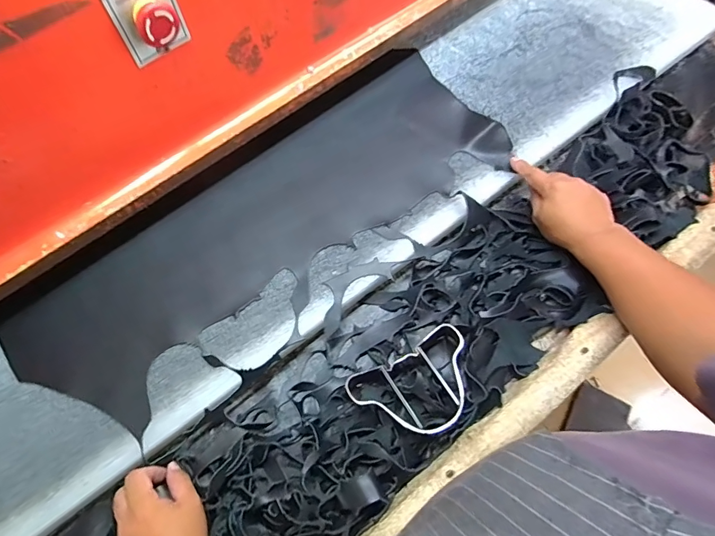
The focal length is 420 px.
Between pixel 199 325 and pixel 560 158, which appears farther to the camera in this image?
pixel 560 158

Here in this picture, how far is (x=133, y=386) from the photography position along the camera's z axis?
46.3cm

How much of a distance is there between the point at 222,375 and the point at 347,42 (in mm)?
464

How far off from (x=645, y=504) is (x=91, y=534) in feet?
1.65

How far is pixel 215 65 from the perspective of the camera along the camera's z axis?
456mm

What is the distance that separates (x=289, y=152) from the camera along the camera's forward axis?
1.928 ft

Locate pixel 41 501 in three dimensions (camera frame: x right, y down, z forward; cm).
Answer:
(-33.2, 24.5, 41.2)

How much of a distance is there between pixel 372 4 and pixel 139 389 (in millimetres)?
566

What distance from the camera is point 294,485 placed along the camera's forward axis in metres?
0.43

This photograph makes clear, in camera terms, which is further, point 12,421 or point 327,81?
point 327,81

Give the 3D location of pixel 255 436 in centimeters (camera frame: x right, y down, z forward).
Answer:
(-11.8, 19.2, 47.0)

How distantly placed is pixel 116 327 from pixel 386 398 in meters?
0.34

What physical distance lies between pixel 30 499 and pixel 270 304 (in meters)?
0.32

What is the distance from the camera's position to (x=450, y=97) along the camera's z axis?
2.105ft

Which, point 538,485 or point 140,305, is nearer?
point 538,485

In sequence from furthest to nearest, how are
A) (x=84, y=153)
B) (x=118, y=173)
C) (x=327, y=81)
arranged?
1. (x=327, y=81)
2. (x=118, y=173)
3. (x=84, y=153)

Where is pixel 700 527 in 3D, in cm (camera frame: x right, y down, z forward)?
(14.0, 10.7, 18.6)

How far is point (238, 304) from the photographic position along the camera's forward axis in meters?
0.51

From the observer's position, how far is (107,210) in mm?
476

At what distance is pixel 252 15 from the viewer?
0.45 metres

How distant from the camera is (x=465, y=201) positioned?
1.822 feet

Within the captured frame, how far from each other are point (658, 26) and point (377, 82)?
43.7 centimetres

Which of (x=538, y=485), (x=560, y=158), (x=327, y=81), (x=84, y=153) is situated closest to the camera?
(x=538, y=485)
